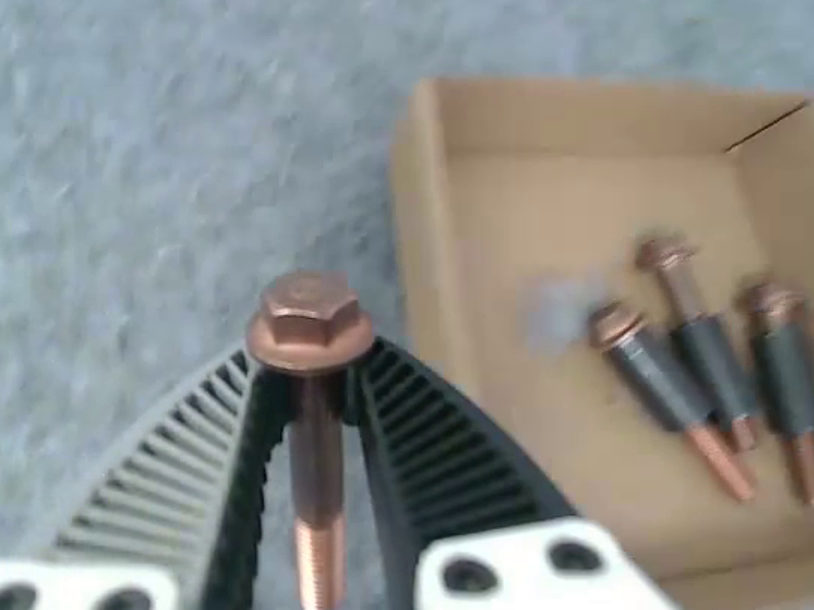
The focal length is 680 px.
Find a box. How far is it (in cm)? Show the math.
Location: (526, 180)
Endpoints: (622, 84), (622, 541)
Size in pixels = 541 − 84 = 457 px
True size ≈ 14.5 cm
Distance from the camera = focal length × true size ÷ size in pixels = 680 × 14.5 ÷ 457 = 21.6 cm
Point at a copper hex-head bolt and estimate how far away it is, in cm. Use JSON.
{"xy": [309, 330], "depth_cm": 10.5}
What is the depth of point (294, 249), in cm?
23.5
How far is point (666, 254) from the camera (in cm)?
23.1
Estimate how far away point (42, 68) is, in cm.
23.3
